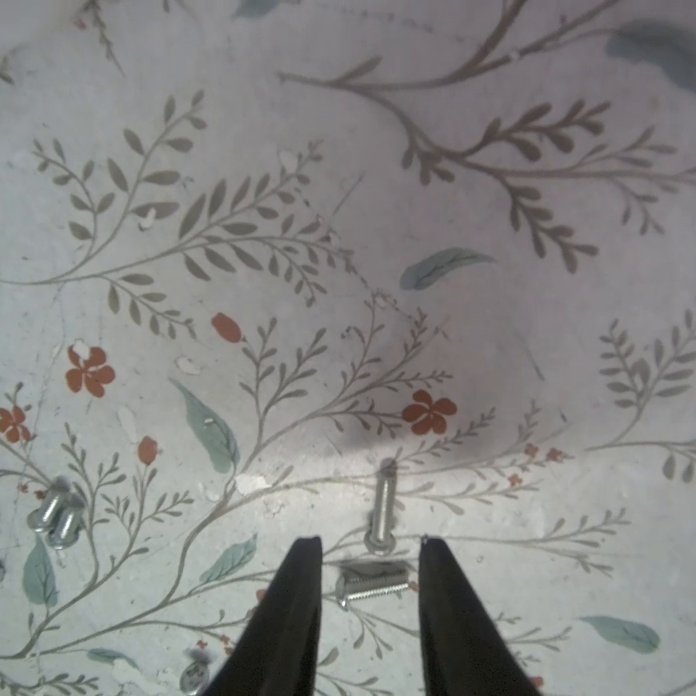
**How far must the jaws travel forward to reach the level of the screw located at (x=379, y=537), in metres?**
0.024

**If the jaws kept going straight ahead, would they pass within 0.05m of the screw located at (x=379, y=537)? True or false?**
True

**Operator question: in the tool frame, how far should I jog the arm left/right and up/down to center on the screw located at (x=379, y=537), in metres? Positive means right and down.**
[0.003, 0.022]

